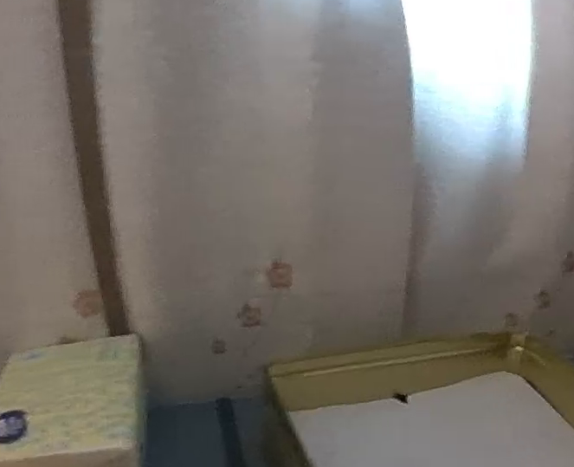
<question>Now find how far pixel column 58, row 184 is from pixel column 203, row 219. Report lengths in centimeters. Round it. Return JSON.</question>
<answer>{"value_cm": 9}</answer>
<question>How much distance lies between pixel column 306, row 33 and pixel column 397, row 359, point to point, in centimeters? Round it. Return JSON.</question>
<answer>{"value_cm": 22}</answer>
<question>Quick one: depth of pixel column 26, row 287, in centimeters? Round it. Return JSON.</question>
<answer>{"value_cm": 31}</answer>
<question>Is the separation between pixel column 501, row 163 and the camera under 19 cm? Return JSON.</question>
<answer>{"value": false}</answer>
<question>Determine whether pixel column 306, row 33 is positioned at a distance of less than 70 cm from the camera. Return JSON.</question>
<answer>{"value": true}</answer>
